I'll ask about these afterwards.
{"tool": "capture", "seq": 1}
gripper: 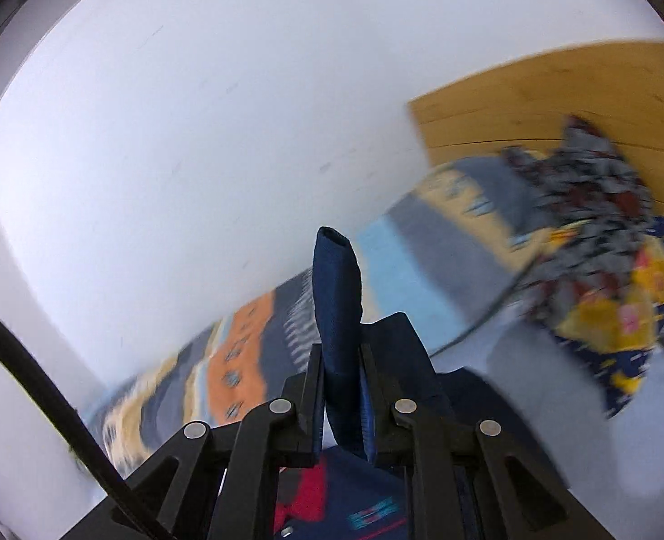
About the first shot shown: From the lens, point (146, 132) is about 0.733 meters away.
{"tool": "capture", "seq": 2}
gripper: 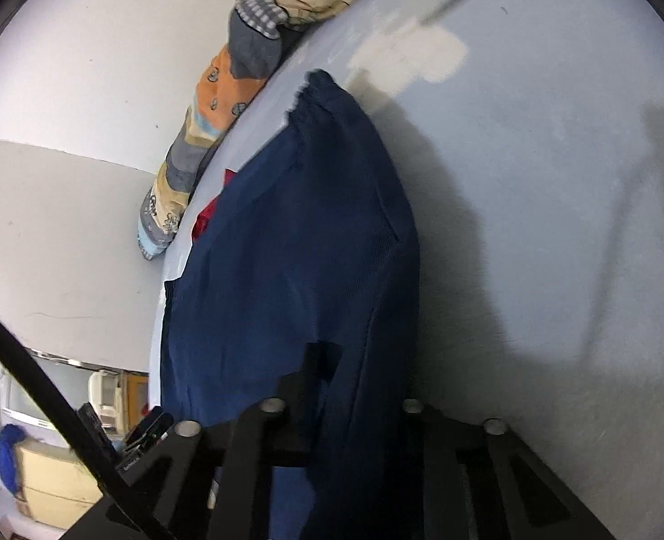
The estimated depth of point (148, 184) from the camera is 1.234 meters.
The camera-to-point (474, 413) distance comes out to 0.081 meters.
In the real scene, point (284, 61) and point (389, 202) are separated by 0.466 meters, point to point.
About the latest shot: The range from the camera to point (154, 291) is 1.130 meters.
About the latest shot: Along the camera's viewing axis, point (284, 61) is 0.404 meters out.
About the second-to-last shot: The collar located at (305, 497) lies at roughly 0.325 meters from the camera.
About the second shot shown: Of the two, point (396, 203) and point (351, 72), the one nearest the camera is point (396, 203).
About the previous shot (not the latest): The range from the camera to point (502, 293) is 0.419 meters.
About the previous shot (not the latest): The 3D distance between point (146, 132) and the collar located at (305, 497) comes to 1.113 meters.
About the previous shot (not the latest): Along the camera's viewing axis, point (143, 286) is 0.912 meters out.
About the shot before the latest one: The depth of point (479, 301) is 0.425 meters.
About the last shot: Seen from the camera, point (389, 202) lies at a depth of 0.122 meters.
